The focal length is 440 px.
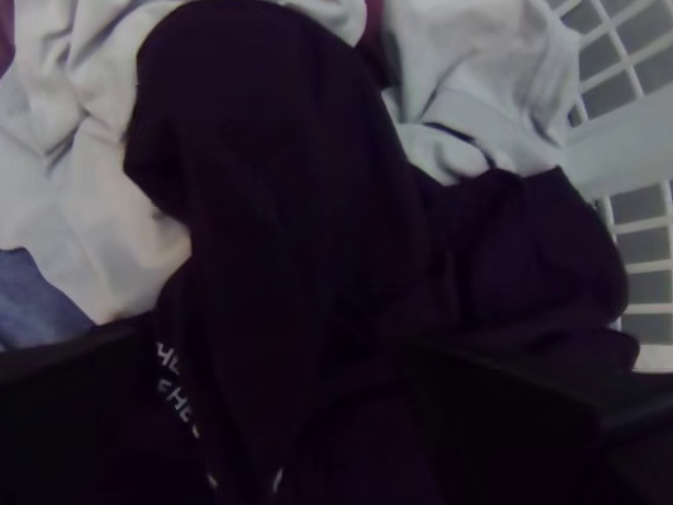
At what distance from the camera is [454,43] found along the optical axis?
195mm

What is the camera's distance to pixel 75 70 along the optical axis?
0.148 m

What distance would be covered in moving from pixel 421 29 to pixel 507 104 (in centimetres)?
5.9

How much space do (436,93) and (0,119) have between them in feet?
0.735

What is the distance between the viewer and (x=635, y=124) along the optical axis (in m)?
0.172

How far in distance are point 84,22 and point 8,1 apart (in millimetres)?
60

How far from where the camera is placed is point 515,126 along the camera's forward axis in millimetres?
207

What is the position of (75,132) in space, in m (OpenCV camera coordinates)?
(-0.120, -0.056, 0.171)

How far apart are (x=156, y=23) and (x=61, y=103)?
6.8cm

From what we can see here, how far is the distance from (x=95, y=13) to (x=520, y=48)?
0.653ft

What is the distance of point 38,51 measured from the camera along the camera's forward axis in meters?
0.148

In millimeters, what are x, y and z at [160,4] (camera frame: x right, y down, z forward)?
(-65, -96, 139)

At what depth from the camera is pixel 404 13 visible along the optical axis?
19.0 cm

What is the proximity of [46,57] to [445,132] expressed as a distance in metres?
0.193

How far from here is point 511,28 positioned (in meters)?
0.188

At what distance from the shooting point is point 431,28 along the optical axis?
19.1 cm

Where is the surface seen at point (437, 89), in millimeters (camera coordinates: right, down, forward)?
(53, -80, 205)

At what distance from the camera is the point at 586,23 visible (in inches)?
6.90
